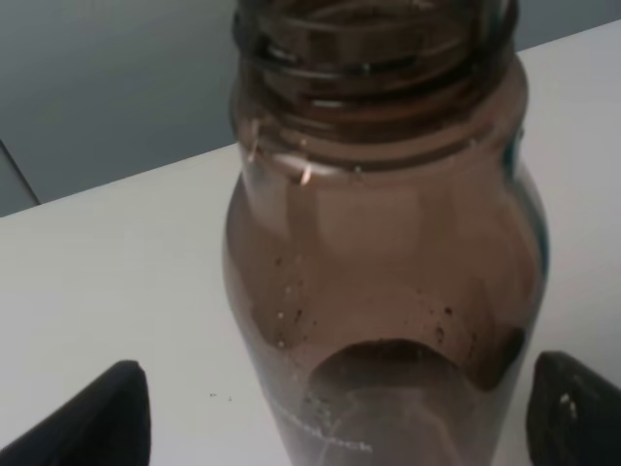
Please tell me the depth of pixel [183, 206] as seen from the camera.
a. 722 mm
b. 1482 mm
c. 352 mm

c. 352 mm

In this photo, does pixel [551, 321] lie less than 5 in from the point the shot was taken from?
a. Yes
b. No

b. No

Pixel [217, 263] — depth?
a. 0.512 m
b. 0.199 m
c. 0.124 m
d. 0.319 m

d. 0.319 m

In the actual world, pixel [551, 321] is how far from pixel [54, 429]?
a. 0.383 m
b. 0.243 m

b. 0.243 m

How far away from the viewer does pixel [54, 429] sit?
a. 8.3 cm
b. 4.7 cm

a. 8.3 cm

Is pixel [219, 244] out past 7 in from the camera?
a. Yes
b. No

a. Yes

